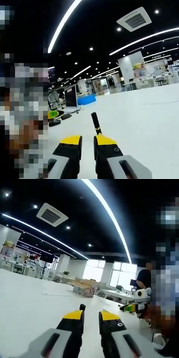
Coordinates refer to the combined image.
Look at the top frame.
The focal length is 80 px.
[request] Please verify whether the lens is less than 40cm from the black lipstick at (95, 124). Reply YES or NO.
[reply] YES
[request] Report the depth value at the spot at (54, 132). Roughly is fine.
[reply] ~39cm
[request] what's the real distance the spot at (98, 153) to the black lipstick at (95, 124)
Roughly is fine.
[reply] ~20cm
